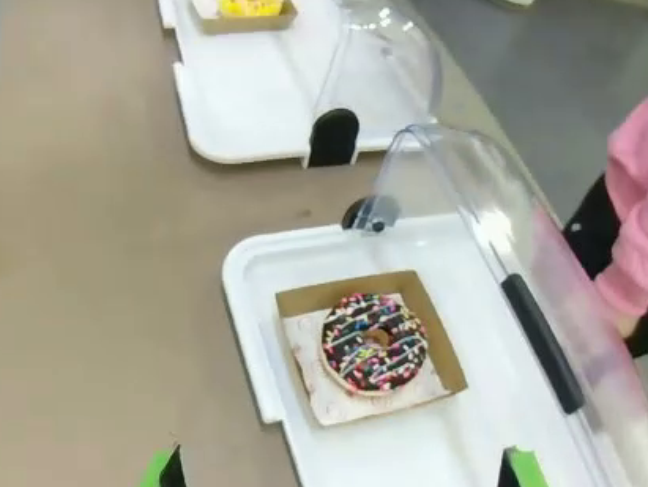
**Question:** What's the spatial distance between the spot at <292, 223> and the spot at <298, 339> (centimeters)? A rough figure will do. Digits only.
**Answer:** 15

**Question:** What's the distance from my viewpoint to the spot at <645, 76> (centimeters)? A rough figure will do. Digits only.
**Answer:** 304

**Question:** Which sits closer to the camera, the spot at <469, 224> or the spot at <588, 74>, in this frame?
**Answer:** spot at <469, 224>

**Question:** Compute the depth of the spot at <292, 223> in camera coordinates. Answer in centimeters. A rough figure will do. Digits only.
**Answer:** 59

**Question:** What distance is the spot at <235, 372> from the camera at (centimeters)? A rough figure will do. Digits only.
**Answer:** 48

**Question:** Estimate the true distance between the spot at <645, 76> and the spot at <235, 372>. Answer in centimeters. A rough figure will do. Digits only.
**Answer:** 348

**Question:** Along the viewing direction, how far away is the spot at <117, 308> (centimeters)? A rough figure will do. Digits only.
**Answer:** 50

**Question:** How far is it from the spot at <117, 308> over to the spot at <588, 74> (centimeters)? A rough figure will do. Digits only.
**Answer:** 301

